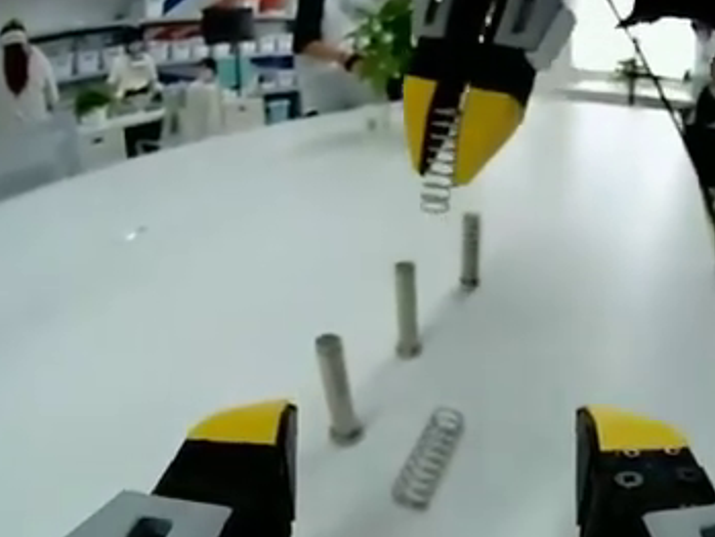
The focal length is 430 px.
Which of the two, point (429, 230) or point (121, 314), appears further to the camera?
point (429, 230)

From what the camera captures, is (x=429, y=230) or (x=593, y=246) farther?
(x=429, y=230)

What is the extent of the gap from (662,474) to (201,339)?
0.927ft

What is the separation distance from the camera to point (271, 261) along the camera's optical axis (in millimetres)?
401

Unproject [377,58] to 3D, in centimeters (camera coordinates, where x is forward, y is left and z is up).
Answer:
(85.8, -3.1, 44.9)

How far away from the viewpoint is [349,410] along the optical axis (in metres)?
0.197

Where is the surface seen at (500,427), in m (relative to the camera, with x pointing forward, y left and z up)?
(0.197, -0.067, -0.081)

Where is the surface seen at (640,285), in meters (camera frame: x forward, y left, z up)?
(0.289, -0.219, -0.021)

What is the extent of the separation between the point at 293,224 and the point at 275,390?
0.888 ft

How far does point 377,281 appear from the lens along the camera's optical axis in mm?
348

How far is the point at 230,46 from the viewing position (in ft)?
11.737

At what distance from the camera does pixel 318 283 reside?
35.4cm

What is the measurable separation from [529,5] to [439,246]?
0.261 m

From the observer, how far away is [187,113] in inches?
99.84

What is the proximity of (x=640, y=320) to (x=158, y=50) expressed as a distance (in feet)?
15.577

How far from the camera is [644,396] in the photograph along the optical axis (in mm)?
191

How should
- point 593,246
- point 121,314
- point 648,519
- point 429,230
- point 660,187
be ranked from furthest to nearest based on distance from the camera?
point 660,187, point 429,230, point 593,246, point 121,314, point 648,519

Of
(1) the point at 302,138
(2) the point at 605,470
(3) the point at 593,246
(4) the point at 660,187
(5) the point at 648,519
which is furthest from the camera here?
(1) the point at 302,138

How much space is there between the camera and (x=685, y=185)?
0.496m

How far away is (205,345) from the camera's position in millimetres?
284

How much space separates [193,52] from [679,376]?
188.14 inches

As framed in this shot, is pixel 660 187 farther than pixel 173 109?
No

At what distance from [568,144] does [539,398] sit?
29.39 inches
